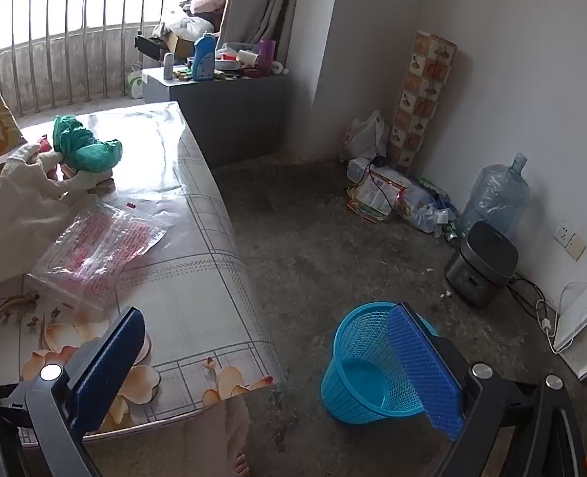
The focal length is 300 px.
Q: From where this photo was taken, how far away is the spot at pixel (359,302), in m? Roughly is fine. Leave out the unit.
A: 0.89
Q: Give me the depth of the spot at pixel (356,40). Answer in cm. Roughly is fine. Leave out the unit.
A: 115
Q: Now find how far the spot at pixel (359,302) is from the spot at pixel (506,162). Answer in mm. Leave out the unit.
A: 1011
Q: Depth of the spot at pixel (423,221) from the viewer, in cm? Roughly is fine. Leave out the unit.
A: 123
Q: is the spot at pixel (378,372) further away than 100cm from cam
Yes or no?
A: no
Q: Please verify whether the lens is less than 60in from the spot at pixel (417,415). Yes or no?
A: yes
